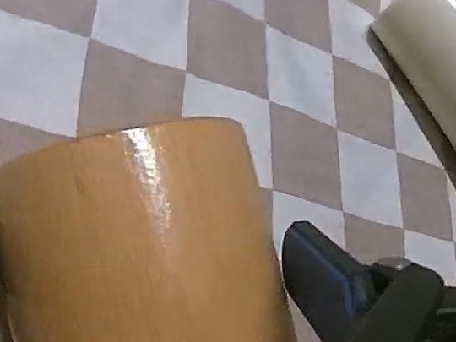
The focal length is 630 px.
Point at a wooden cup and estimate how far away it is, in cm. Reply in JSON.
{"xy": [133, 241], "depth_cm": 12.8}
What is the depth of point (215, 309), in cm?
12.7
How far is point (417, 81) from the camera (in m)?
0.301
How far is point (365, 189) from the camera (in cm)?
26.8
